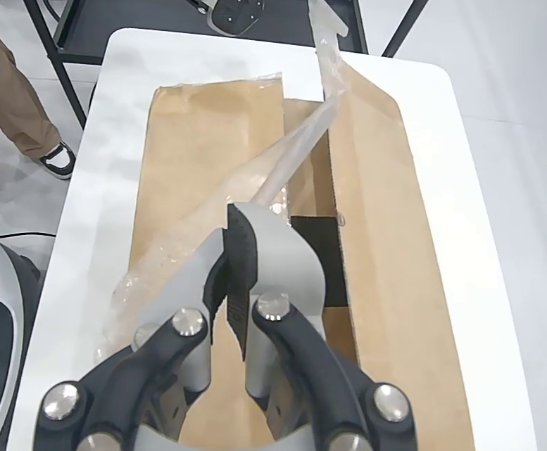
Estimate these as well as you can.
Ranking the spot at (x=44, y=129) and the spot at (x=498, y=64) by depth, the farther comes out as the spot at (x=498, y=64).
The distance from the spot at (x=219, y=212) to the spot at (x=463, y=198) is 43 cm.
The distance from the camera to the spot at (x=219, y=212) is 25 cm.
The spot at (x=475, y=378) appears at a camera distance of 43 cm.
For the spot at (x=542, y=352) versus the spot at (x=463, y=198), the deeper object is the spot at (x=542, y=352).
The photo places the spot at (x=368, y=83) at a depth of 34 cm.
